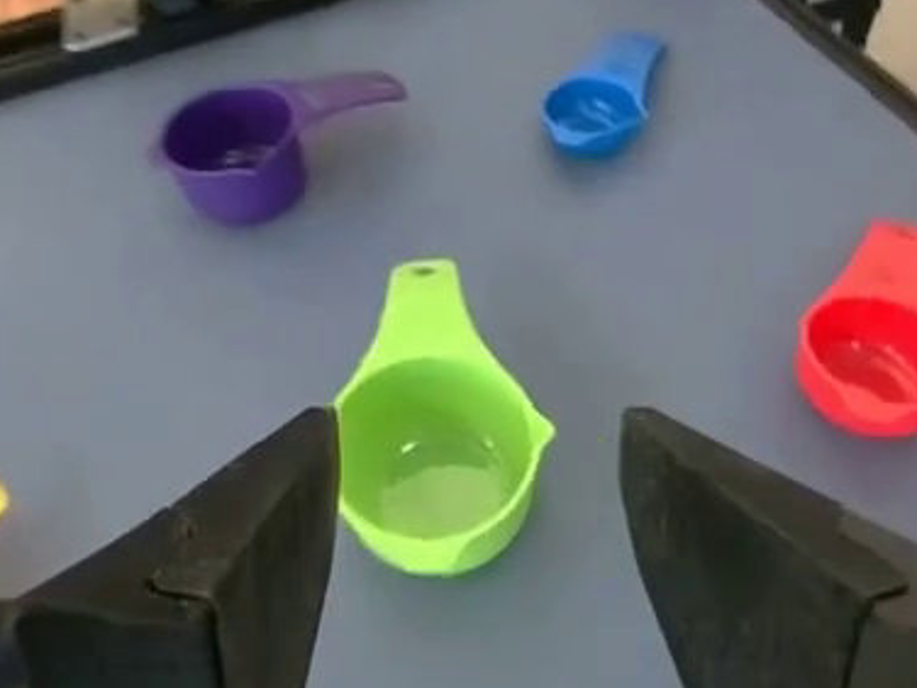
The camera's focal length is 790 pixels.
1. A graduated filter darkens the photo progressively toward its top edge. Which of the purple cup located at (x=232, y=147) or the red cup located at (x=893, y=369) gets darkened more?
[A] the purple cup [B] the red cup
[A]
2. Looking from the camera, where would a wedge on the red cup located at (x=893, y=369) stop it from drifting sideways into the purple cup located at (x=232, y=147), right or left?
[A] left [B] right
[A]
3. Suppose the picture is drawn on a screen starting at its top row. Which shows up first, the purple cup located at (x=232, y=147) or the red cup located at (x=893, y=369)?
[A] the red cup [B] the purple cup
[B]
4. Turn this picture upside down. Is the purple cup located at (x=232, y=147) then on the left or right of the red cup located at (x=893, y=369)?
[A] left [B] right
[B]
